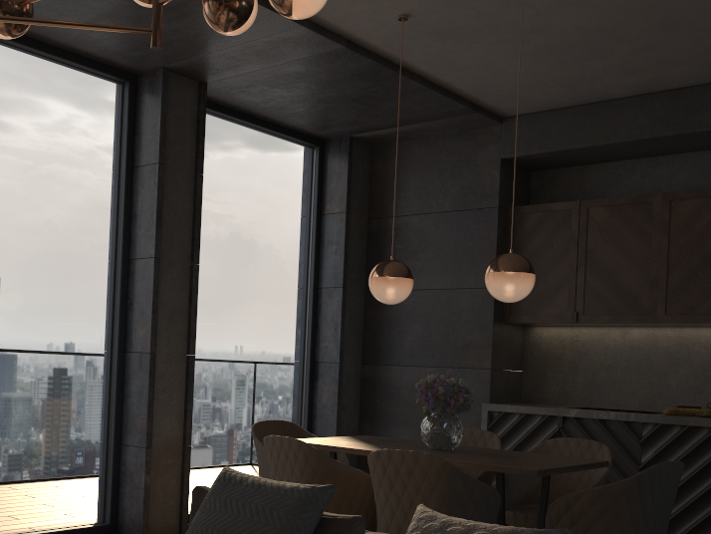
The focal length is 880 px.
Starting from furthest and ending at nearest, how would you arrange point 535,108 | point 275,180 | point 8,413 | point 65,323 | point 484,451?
1. point 275,180
2. point 535,108
3. point 65,323
4. point 8,413
5. point 484,451

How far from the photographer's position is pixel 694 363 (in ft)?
20.1

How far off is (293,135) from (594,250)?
96.2 inches

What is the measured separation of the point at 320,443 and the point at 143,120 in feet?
8.35

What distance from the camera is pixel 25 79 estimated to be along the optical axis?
5201 millimetres

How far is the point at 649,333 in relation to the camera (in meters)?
6.33

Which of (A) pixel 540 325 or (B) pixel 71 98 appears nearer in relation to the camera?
(B) pixel 71 98

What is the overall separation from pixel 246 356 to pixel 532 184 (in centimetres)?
259

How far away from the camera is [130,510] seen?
5.40 metres

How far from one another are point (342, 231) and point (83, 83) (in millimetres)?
2382

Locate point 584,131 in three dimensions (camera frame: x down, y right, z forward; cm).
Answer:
(-92, 157, 631)

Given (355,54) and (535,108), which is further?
(535,108)

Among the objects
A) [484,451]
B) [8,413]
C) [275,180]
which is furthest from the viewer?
[275,180]

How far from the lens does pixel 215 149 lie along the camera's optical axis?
639 cm

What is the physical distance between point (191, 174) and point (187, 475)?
1.98 meters

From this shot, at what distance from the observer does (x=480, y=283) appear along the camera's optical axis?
6.65 meters

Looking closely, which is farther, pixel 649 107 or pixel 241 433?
pixel 241 433

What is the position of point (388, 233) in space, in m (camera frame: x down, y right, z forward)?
(-0.26, 0.27, 7.22)

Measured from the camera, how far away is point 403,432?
6.89 meters

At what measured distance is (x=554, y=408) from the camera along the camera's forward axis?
19.8ft

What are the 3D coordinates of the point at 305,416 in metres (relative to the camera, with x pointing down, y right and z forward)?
(1.21, -0.40, 7.02)

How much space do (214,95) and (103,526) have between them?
9.87ft

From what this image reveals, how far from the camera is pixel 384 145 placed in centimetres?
735
